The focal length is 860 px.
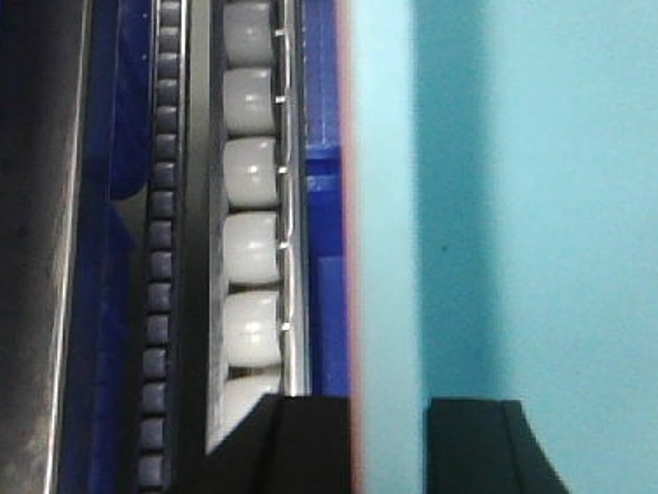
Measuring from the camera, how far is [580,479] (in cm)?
19.4

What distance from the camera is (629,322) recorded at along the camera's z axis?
0.644 ft

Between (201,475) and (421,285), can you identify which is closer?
(201,475)

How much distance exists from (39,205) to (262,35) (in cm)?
13.4

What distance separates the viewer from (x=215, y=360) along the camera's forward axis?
344 mm

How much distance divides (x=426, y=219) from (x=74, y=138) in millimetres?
195

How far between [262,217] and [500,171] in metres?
0.173

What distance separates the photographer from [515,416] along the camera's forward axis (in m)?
0.108

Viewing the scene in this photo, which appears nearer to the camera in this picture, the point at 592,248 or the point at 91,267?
the point at 592,248

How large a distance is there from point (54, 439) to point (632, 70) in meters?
0.223

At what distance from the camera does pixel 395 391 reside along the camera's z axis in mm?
90

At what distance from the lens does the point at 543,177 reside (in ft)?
0.671

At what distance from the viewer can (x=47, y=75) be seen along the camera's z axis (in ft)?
1.173

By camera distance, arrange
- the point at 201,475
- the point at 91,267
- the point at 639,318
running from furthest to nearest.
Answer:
the point at 91,267 > the point at 639,318 > the point at 201,475

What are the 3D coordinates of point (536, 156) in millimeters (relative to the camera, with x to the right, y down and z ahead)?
(50, -22, 206)

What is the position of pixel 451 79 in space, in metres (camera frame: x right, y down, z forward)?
(0.030, -0.041, 0.208)

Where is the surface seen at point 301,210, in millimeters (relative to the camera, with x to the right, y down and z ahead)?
(-12, -16, 367)

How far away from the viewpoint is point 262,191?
14.53 inches

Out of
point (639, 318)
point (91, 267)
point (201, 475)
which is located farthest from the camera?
point (91, 267)

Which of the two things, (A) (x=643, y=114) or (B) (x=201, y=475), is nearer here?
(B) (x=201, y=475)

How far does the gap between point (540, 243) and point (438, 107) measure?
1.60 inches

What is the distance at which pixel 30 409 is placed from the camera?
30.4cm

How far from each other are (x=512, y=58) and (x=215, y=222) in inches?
7.29
